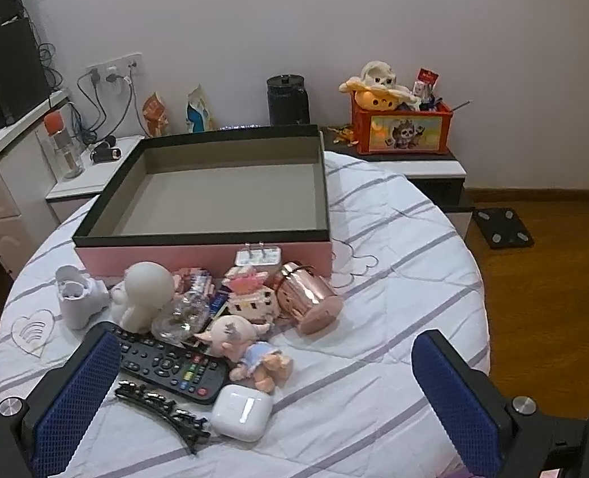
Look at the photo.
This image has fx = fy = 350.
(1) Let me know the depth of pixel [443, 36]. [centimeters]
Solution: about 105.2 cm
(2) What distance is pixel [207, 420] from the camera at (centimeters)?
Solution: about 24.2 cm
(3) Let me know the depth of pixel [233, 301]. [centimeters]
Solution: about 29.9 cm
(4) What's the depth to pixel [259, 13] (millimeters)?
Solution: about 1012 mm
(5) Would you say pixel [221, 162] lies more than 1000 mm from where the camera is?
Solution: nope
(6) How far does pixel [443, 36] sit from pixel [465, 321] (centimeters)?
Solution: about 118.8 cm
